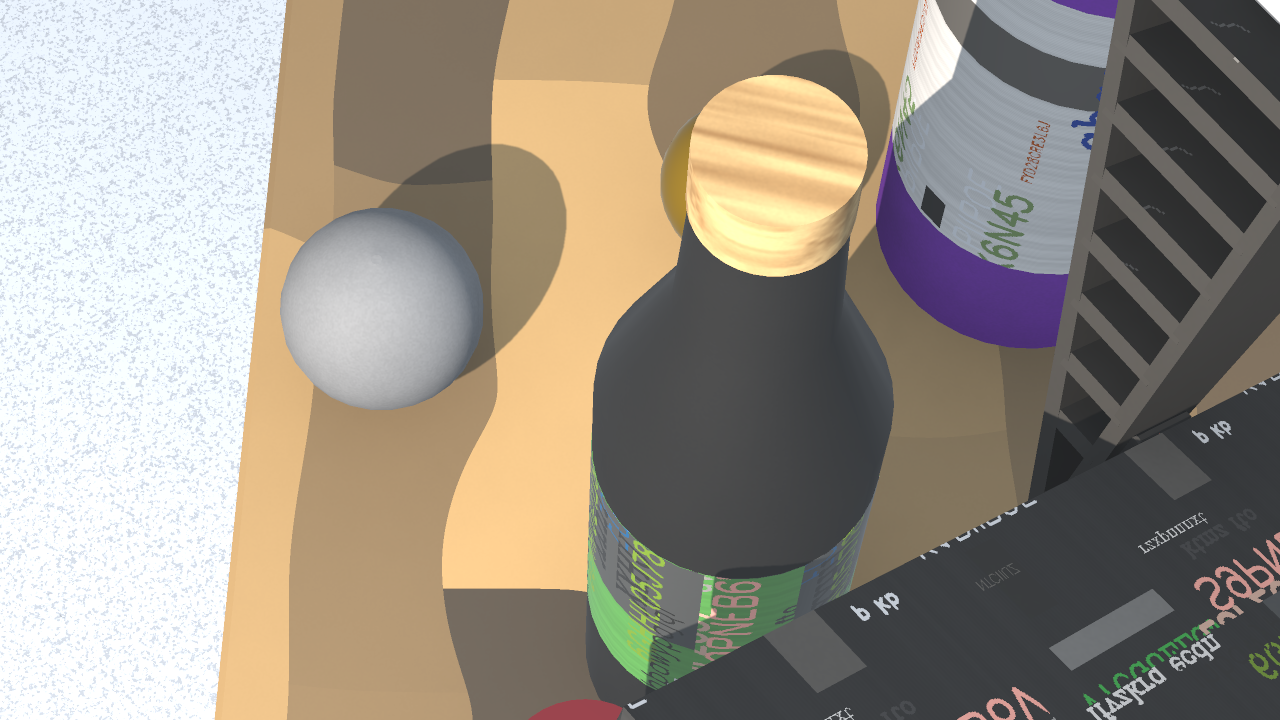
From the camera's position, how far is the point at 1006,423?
2.258ft

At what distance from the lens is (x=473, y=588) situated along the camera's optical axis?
0.663m

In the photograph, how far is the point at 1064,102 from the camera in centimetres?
59.5

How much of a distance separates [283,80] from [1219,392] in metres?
0.263

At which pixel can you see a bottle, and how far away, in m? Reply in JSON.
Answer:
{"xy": [737, 401], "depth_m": 0.498}

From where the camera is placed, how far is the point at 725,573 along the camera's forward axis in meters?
0.540

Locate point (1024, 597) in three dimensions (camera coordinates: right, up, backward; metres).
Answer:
(0.045, -0.028, -0.316)

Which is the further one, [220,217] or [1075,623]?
[220,217]

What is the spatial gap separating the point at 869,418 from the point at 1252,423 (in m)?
0.169

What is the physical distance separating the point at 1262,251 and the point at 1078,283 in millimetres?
29

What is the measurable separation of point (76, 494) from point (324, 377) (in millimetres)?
807

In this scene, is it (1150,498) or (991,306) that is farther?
(991,306)

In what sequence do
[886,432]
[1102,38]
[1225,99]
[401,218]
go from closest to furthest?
1. [1225,99]
2. [886,432]
3. [1102,38]
4. [401,218]

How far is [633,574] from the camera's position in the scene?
562 mm

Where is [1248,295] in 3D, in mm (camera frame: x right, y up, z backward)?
(74, 8, -327)

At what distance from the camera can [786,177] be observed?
0.450 m

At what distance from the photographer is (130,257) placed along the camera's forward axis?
58.85 inches

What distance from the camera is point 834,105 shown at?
1.499ft
